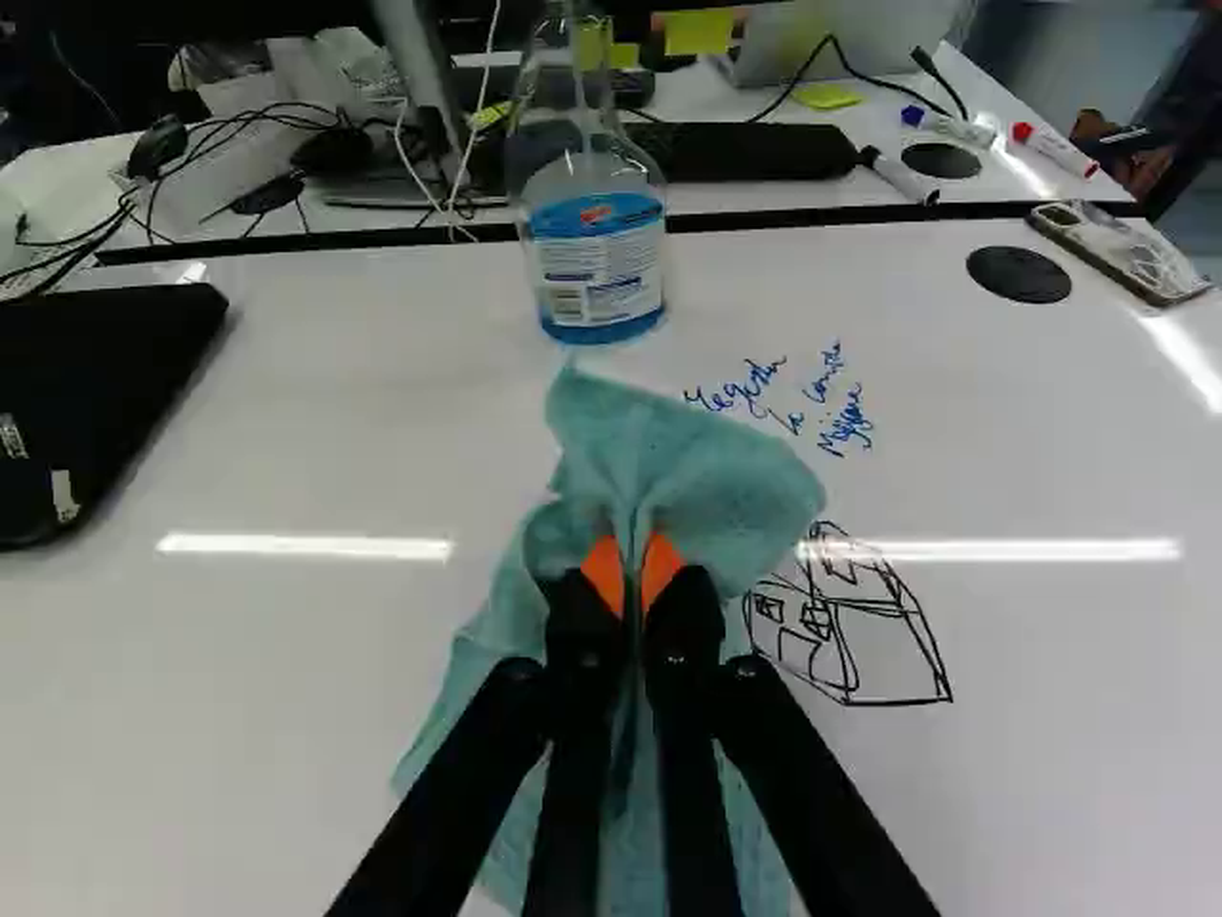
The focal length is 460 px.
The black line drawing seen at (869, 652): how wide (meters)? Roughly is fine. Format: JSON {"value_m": 0.10}
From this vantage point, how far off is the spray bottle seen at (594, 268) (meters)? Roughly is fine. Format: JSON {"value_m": 0.34}
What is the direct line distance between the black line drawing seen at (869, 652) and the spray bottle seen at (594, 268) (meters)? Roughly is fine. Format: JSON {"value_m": 0.31}
